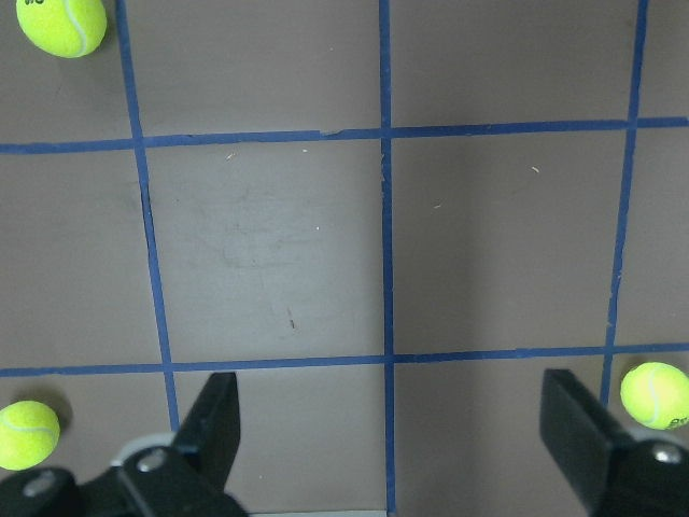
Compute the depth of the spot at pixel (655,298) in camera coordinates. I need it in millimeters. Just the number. 529
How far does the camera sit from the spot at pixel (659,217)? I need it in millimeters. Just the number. 508
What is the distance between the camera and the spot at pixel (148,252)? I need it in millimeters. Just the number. 507
